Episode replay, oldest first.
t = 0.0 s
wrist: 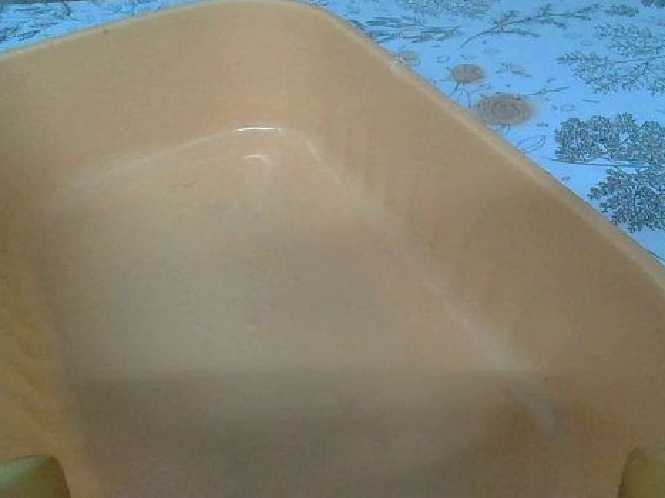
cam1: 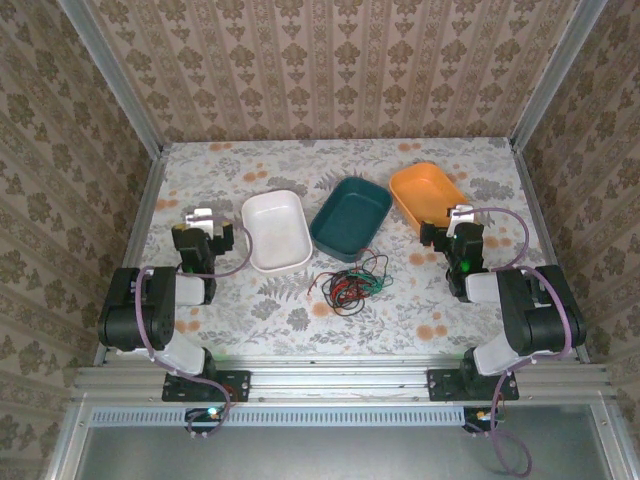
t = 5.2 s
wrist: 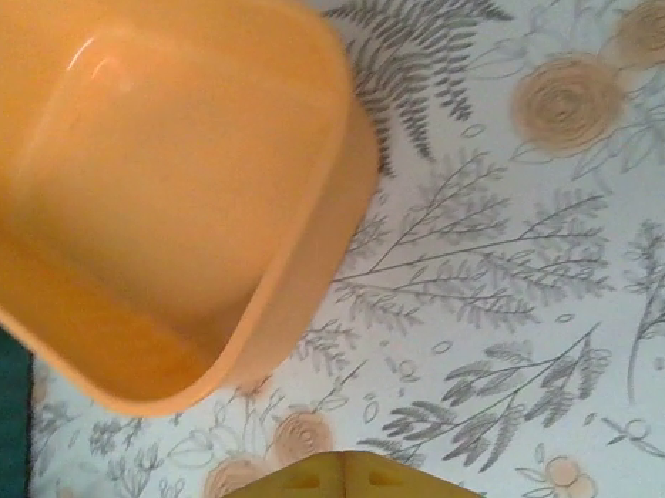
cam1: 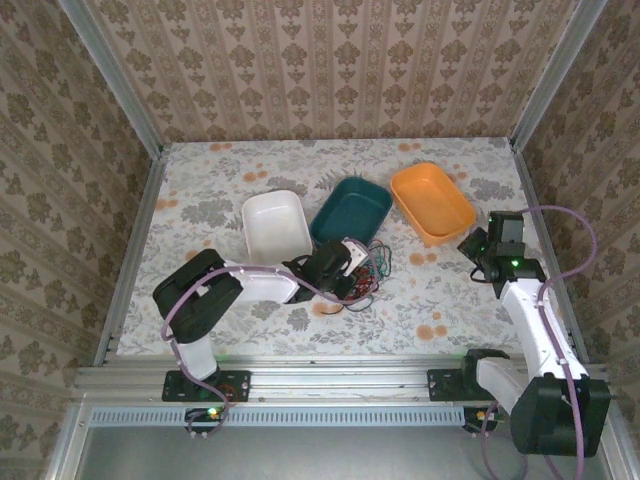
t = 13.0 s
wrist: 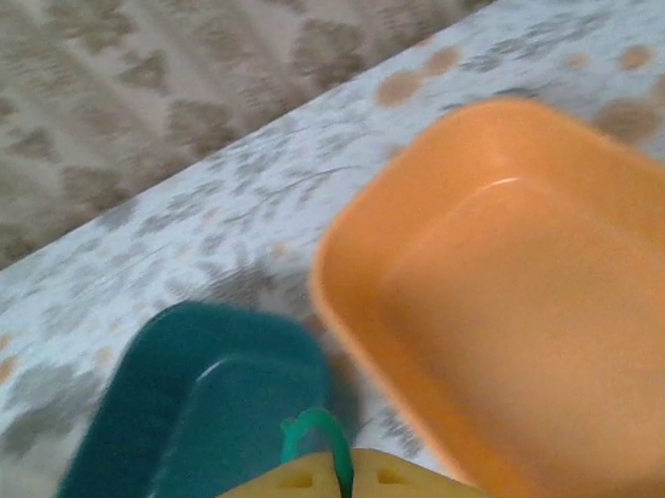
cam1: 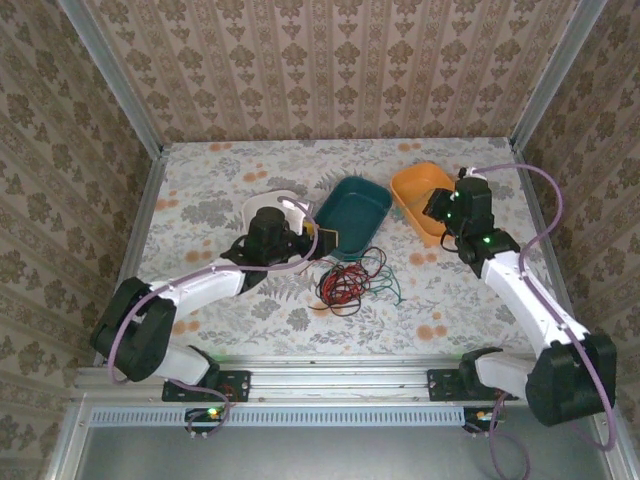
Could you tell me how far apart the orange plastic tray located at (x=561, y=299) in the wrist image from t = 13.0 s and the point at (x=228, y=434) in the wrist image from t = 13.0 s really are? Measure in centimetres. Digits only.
23
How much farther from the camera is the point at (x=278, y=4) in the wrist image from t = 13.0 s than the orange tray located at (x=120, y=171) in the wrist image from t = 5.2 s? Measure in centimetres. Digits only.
15
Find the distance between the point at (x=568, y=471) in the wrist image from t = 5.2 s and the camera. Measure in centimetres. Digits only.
19
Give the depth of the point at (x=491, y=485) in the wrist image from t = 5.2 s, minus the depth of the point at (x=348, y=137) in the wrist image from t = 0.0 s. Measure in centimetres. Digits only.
-4
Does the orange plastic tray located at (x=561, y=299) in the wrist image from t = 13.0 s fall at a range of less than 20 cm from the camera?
no
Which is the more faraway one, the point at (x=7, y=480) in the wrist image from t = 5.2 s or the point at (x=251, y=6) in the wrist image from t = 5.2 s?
point at (x=7, y=480) in the wrist image from t = 5.2 s
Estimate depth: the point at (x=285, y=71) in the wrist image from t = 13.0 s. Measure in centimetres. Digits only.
50
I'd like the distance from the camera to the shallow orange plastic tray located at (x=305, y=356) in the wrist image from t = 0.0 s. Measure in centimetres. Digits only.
19
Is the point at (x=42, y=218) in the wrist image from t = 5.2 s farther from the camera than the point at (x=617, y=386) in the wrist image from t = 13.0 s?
yes
